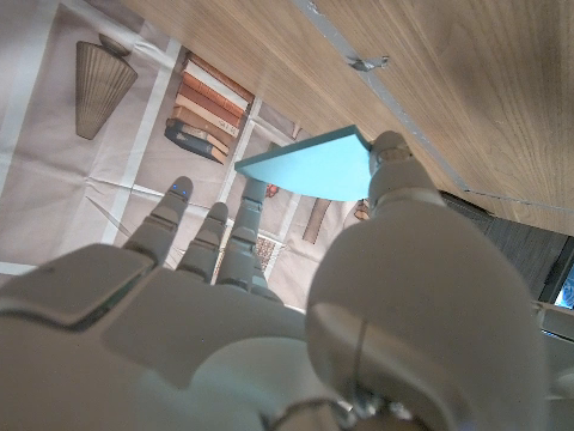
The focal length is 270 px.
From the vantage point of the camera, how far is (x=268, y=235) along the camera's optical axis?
24.82 inches

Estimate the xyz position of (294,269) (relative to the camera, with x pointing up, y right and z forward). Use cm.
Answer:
(-13.6, 1.8, 71.3)

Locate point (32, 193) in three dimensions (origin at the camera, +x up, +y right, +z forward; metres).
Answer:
(0.029, -0.364, 0.354)

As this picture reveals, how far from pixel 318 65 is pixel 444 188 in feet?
1.558

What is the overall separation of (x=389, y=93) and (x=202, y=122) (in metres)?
0.308

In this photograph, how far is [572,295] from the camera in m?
1.597

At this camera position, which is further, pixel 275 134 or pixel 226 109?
pixel 275 134

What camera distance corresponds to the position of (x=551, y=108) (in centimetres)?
25.5

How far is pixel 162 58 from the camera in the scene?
1.348 feet

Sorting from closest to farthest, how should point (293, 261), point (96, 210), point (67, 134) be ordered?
point (67, 134) → point (96, 210) → point (293, 261)

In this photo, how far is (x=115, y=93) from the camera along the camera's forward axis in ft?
1.265

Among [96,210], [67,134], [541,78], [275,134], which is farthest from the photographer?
[275,134]

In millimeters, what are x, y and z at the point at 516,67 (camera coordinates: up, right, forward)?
(105, 176, 225)

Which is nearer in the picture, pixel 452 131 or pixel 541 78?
pixel 541 78

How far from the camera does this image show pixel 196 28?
348 millimetres

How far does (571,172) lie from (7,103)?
710 mm

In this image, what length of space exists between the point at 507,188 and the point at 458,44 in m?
0.371

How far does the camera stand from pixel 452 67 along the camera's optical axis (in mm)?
250

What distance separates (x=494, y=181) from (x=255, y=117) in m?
0.435

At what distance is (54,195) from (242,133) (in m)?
0.323

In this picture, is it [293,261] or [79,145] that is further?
[293,261]

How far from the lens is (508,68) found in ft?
0.751

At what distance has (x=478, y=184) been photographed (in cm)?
52.9
